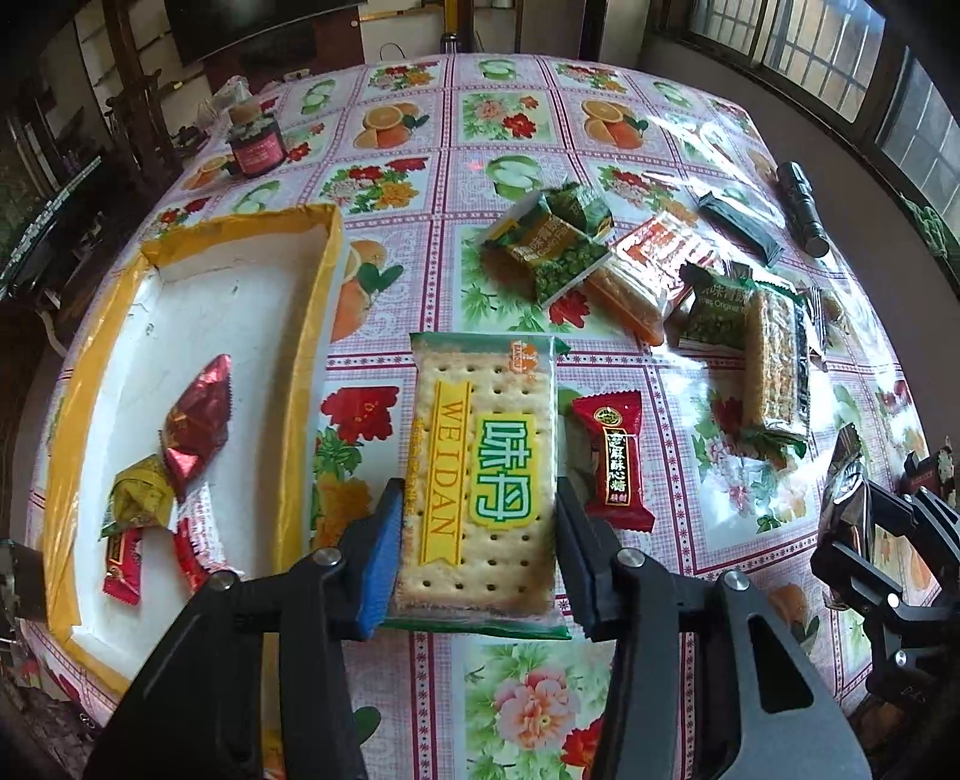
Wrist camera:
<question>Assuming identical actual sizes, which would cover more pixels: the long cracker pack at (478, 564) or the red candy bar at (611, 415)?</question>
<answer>The long cracker pack</answer>
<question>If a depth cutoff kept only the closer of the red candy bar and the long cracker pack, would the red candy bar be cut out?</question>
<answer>Yes</answer>
